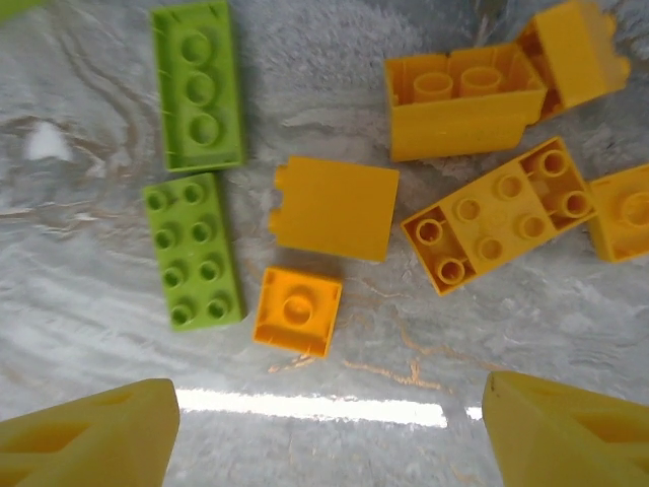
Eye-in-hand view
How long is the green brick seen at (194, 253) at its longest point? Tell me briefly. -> Probably 6.3cm.
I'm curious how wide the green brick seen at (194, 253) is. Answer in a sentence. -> It's about 3.2cm across.
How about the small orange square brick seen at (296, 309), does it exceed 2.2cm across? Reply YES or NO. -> YES
